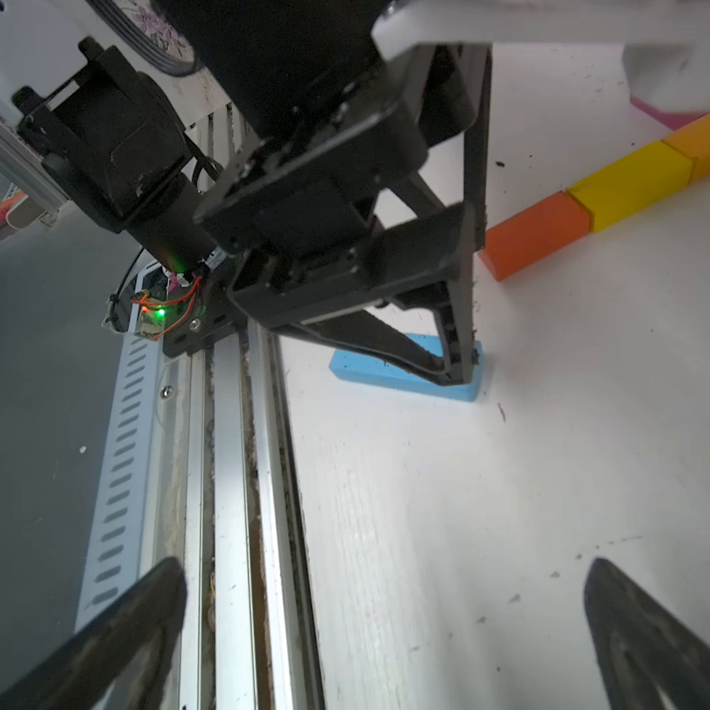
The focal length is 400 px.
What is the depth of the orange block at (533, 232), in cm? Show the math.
Real size ≈ 3.1 cm
Edge pixels: (522, 211), (546, 256)
Size in the image = sqrt((546 - 522)^2 + (256 - 211)^2) = 51 px
Depth = focal length * real size / size in the image = 400 * 3.1 / 51 = 24.3 cm
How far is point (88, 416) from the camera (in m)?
0.316
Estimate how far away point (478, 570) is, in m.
0.173
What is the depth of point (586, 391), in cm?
19.6
